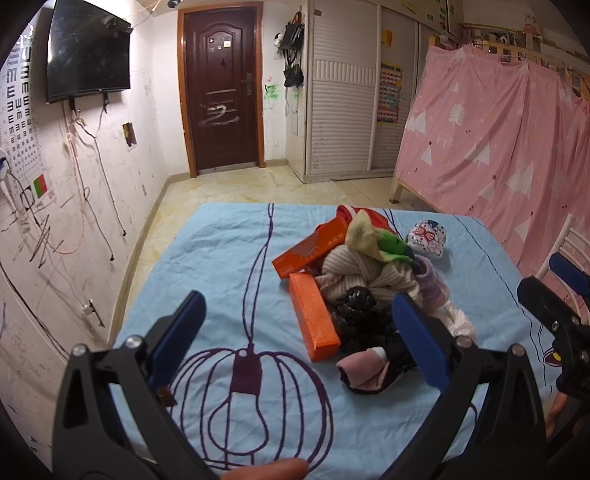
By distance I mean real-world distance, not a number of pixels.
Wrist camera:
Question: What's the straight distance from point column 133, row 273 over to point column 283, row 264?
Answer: roughly 143.2 cm

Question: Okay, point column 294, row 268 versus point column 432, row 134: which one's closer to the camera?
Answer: point column 294, row 268

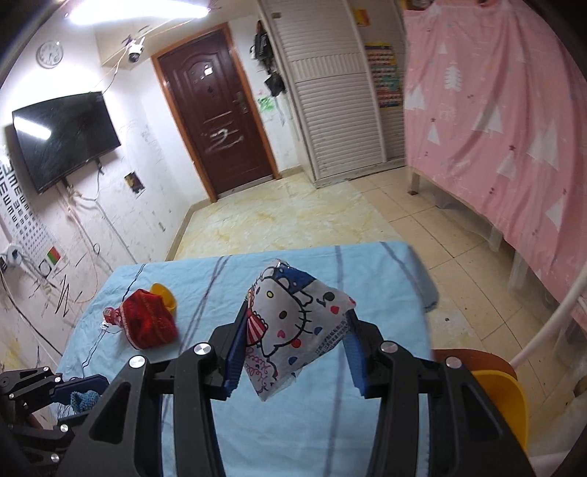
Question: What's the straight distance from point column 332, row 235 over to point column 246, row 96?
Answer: roughly 180.0 cm

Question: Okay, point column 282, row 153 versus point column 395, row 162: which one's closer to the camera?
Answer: point column 395, row 162

